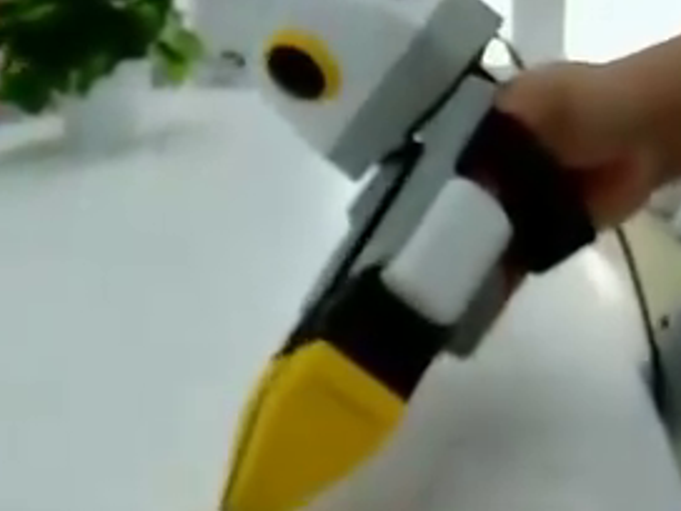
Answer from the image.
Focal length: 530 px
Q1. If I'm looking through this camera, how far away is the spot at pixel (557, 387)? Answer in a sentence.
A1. The spot at pixel (557, 387) is at a depth of 23.6 cm.

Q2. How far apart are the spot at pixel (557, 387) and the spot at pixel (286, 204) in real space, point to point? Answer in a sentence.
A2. Going straight from the spot at pixel (557, 387) to the spot at pixel (286, 204) covers 29.7 cm.

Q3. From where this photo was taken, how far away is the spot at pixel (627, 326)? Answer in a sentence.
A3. The z-distance from the camera to the spot at pixel (627, 326) is 30.0 cm.

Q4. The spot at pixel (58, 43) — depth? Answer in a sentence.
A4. The spot at pixel (58, 43) is at a depth of 61.2 cm.

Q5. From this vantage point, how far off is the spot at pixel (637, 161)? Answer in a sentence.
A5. The spot at pixel (637, 161) appears at a camera distance of 17.1 cm.

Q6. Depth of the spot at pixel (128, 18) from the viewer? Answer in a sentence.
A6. In camera coordinates, the spot at pixel (128, 18) has a depth of 63.0 cm.

